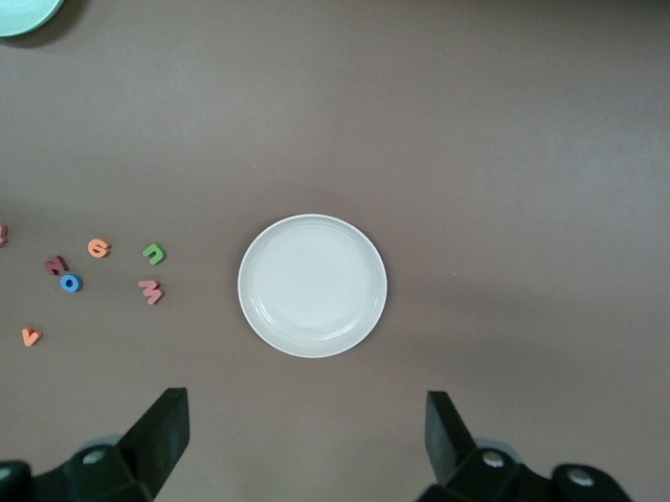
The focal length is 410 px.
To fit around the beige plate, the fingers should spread 20.1 cm.
